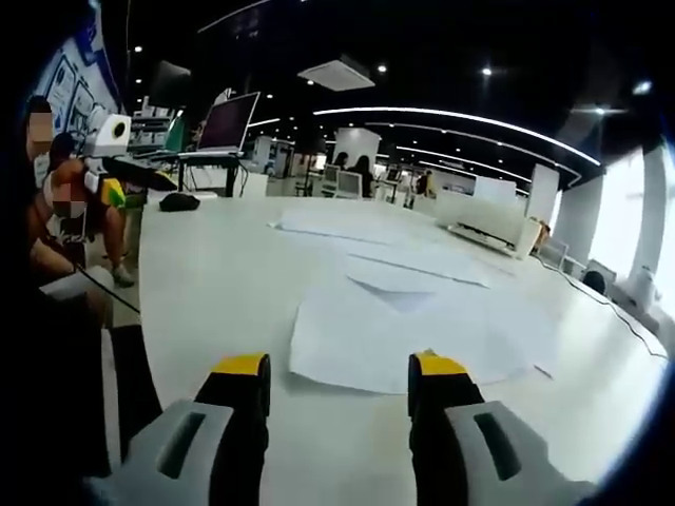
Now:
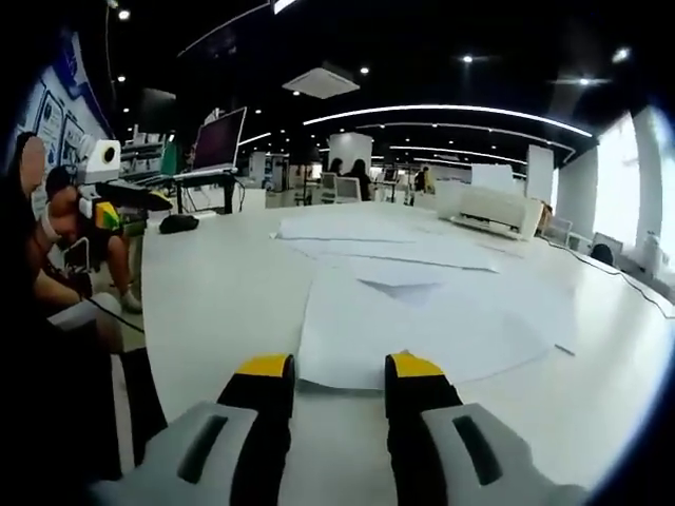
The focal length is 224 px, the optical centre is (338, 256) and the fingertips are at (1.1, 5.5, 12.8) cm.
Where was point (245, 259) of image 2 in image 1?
[243, 248]
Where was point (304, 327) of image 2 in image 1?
[297, 323]
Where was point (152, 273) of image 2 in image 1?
[149, 251]
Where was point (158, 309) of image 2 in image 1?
[155, 290]
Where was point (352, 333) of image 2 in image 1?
[344, 333]
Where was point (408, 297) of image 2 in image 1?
[400, 304]
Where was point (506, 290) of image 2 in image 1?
[495, 307]
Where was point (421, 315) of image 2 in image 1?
[411, 323]
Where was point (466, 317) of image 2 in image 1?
[453, 330]
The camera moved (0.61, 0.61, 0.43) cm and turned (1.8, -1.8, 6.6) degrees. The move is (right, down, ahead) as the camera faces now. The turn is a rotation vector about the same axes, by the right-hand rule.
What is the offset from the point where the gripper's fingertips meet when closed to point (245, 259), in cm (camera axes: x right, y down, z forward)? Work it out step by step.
In image 1: (243, 248)
Lens distortion: small
Corrected for the turn = (243, 248) rotated by (-1.8, 1.8, -6.6) degrees = (251, 266)
Shift in y = 266 - 259 = 7 px, too small to triangulate
Estimated depth ~ 27.1 cm
Right of the camera ~ -12.0 cm
Down from the camera ~ 0.5 cm
From the fingertips = (right, down, depth) - fingertips = (-12.0, 0.5, 27.1) - (1.1, 5.5, 12.8) = (-13.1, -5.0, 14.3) cm
Between the fingers? no
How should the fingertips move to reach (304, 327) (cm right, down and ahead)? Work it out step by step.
In image 1: (297, 323)
Lens distortion: small
Corrected for the turn = (297, 323) rotated by (-1.8, 1.8, -6.6) degrees = (312, 334)
Shift in x = 312 - 304 = 8 px, too small to triangulate
Estimated depth ~ 15.5 cm
Right of the camera ~ -2.4 cm
Down from the camera ~ 5.2 cm
From the fingertips = (right, down, depth) - fingertips = (-2.4, 5.2, 15.5) - (1.1, 5.5, 12.8) = (-3.5, -0.3, 2.7) cm
Between the fingers? no
